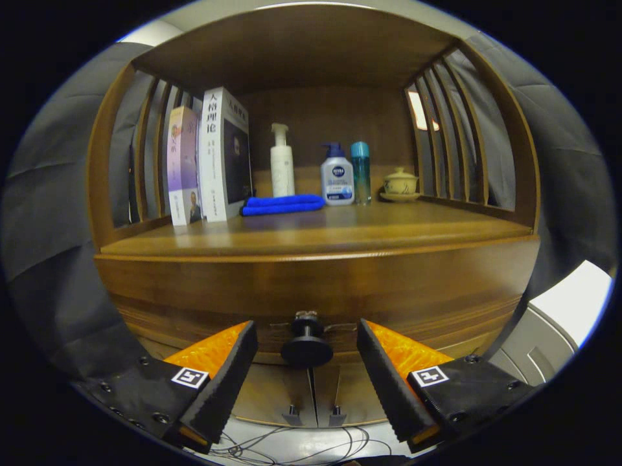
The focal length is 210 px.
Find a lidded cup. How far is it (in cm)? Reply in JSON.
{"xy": [400, 183], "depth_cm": 39.0}
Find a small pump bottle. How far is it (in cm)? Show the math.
Position in the image: (337, 178)
Edge pixels: (320, 175), (353, 173)
Size in pixels = sqrt((353 - 320)^2 + (175 - 173)^2) = 33 px
Physical size: about 6.1 cm
Distance = focal length * physical size / size in pixels = 210 * 6.1 / 33 = 38.8 cm
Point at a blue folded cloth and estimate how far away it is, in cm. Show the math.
Position in the image: (282, 204)
Edge pixels: (243, 207), (324, 201)
Size in pixels = sqrt((324 - 243)^2 + (207 - 201)^2) = 81 px
Physical size: about 13.5 cm
Distance = focal length * physical size / size in pixels = 210 * 13.5 / 81 = 35.0 cm
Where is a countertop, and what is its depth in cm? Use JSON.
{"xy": [344, 233], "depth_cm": 18.3}
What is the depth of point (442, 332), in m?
0.172
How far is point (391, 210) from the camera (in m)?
0.301
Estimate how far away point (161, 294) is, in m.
0.167
